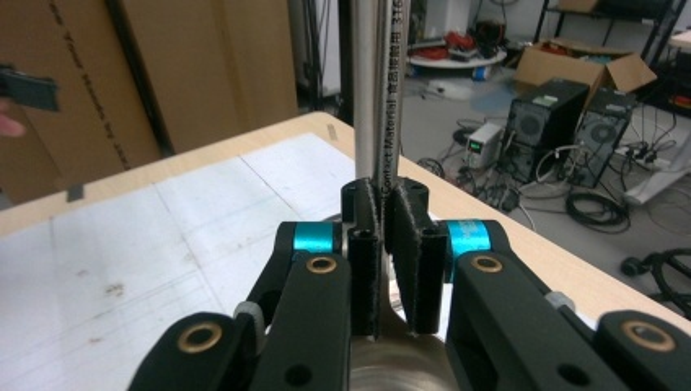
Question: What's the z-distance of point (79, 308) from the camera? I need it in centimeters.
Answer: 33.2 cm.

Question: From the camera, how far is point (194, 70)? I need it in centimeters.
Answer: 158.0 cm.

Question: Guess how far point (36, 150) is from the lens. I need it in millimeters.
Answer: 1120 mm.

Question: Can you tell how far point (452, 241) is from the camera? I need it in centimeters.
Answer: 8.2 cm.

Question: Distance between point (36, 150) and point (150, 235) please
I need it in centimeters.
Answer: 105.3 cm.

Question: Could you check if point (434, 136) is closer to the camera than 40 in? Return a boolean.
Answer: False

